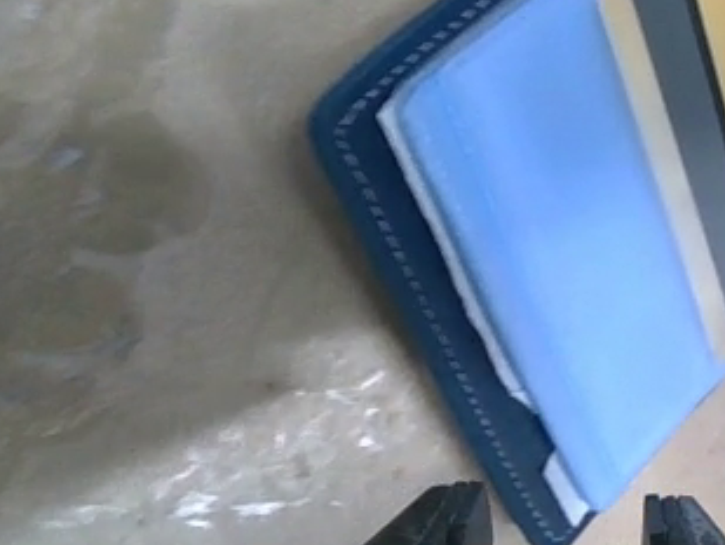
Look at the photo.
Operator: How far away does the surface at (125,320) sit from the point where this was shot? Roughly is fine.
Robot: 152 millimeters
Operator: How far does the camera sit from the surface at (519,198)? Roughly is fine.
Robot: 161 millimeters
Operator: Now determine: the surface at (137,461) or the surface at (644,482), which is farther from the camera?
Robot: the surface at (644,482)
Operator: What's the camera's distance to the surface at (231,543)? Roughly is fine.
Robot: 169 millimeters
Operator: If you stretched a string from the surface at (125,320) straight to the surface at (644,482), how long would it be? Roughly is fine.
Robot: 118 millimeters
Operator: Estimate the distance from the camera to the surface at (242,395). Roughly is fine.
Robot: 164 millimeters
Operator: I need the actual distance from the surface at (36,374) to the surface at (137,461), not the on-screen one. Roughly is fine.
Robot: 20 millimeters
